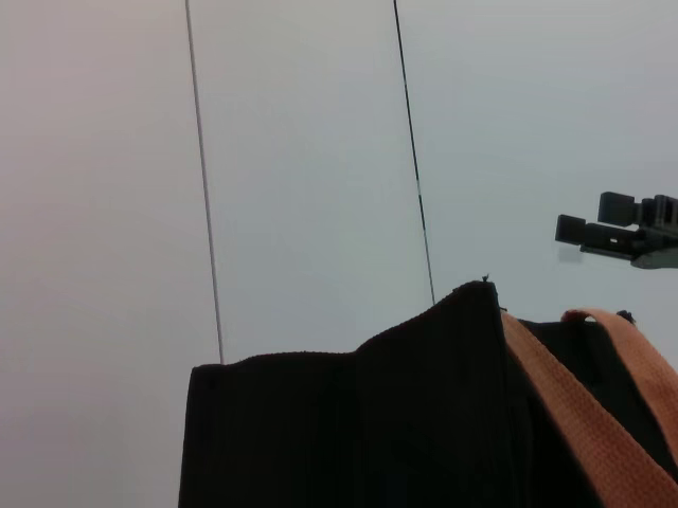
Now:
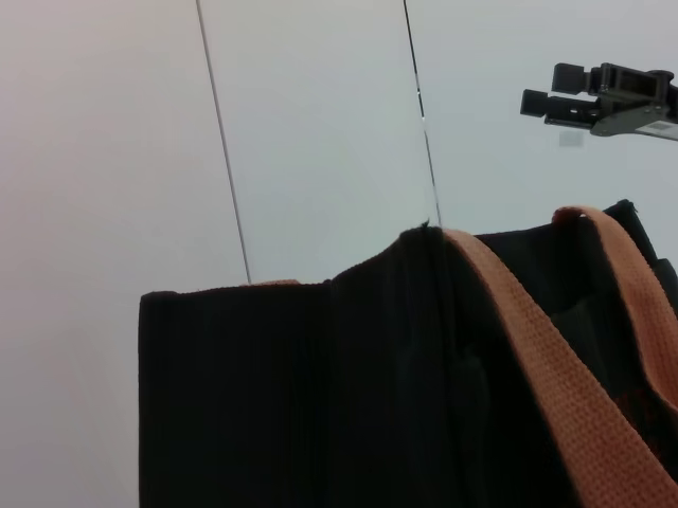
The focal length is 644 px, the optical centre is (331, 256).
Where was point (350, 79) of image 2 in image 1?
[349, 184]
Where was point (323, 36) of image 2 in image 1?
[324, 142]
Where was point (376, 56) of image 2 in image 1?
[378, 164]
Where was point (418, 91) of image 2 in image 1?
[420, 199]
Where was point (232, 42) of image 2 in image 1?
[230, 143]
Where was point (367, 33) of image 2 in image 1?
[370, 142]
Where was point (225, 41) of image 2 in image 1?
[222, 142]
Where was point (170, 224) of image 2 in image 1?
[144, 316]
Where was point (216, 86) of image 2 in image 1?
[209, 183]
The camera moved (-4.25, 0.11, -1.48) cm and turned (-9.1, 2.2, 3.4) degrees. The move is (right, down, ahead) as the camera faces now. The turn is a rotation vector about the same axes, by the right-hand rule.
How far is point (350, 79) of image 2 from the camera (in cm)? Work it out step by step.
Same point in image 1: (349, 184)
Lens distortion: small
Without the rotation = (349, 184) rotated by (9.1, -2.2, -3.4) degrees = (317, 77)
Shift in x = 317 - 350 = -33 px
Pixels from centre = 317 - 331 = -14 px
Depth = (focal length * move right - pixels from centre * move ahead) / shift = (644 * (-4.25) - (-14) * (-1.48)) / (-33) = (-2737 - 20.72) / (-33) = -2757.72 / (-33) = 83.6 cm
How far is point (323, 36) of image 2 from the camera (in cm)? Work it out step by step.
Same point in image 1: (324, 142)
Lens distortion: small
Without the rotation = (324, 142) rotated by (9.1, -2.2, -3.4) degrees = (288, 34)
Shift in x = 288 - 323 = -35 px
Pixels from centre = 288 - 331 = -43 px
Depth = (focal length * move right - pixels from centre * move ahead) / shift = (644 * (-4.25) - (-43) * (-1.48)) / (-35) = (-2737 - 63.64) / (-35) = -2800.64 / (-35) = 80.0 cm
